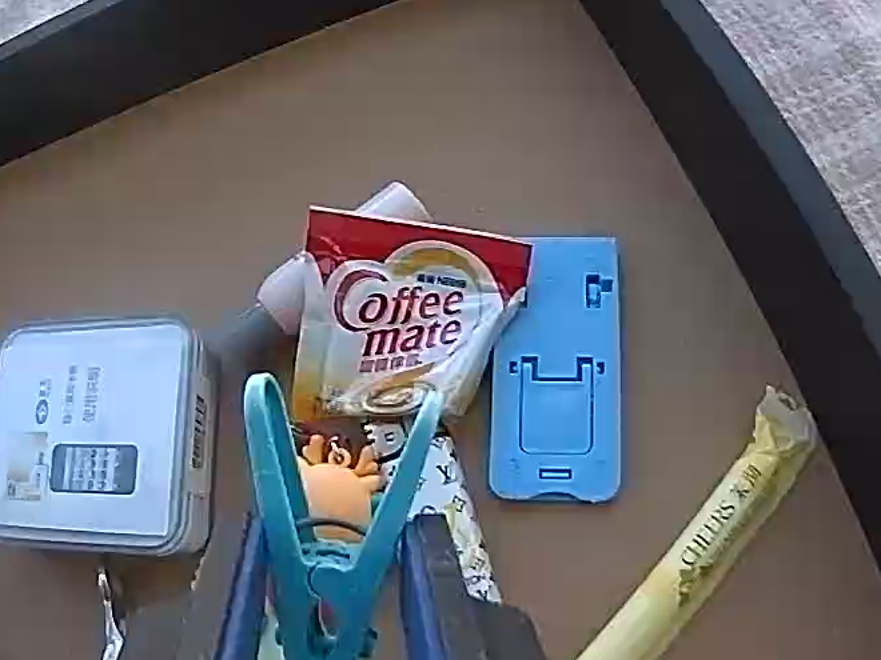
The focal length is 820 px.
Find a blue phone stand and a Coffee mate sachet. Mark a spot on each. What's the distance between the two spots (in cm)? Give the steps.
Blue phone stand: pixel (557, 388), depth ~ 22.1 cm
Coffee mate sachet: pixel (410, 328), depth ~ 22.6 cm
Difference in the image plane ~ 4.4 cm
Depth difference = 22.6 - 22.1 = 0.5 cm
Straight-line distance = sqrt(difference in the image plane**2 + depth difference**2) = sqrt(4.4**2 + 0.5**2) = 4.4 cm
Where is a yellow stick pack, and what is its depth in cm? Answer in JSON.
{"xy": [717, 542], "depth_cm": 19.2}
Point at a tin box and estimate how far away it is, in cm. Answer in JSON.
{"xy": [96, 435], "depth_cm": 22.6}
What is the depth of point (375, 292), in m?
0.225
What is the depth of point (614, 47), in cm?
26.2
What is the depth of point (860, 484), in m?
0.190
